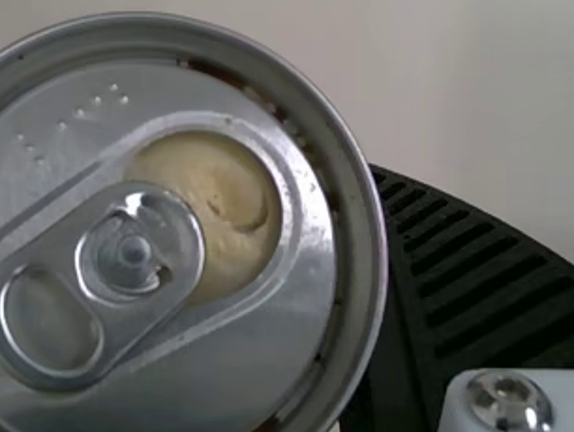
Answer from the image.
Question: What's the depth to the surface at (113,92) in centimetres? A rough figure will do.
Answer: 9 cm

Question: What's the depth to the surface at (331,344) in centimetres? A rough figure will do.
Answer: 9 cm

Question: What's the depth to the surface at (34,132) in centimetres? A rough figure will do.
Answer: 9 cm

